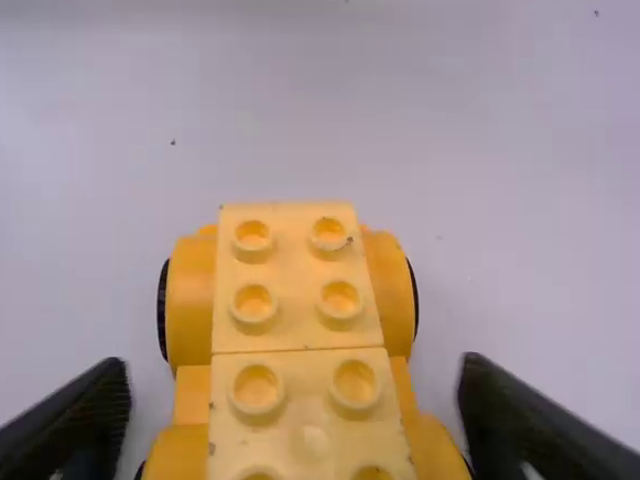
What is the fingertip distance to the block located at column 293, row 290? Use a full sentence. The block located at column 293, row 290 is located 25 millimeters from the end effector's fingertips.
